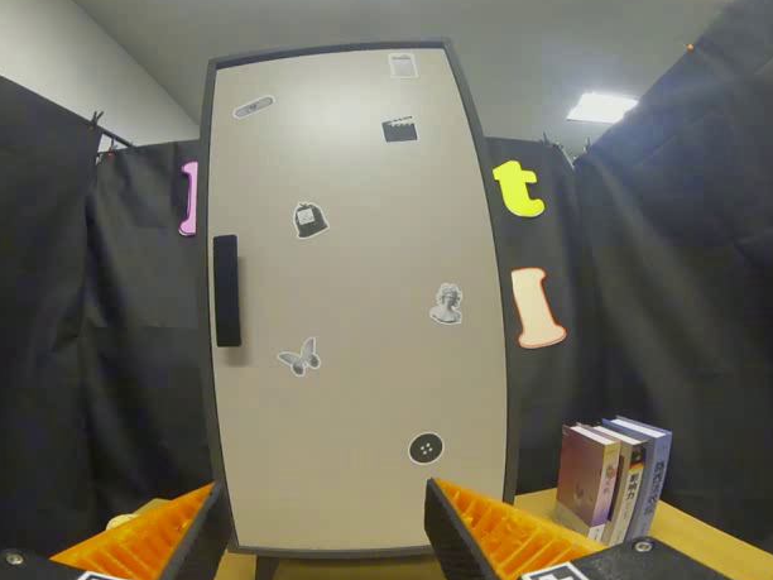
If you extend the line from the dark upright handle at x=227, y=292 through the bust at x=447, y=305 beyond the bust at x=447, y=305, does it keep heading left or right horizontally?
=> right
After a horizontal flip of the image, would the bust at x=447, y=305 sit on the left side of the butterfly at x=302, y=359?
=> yes
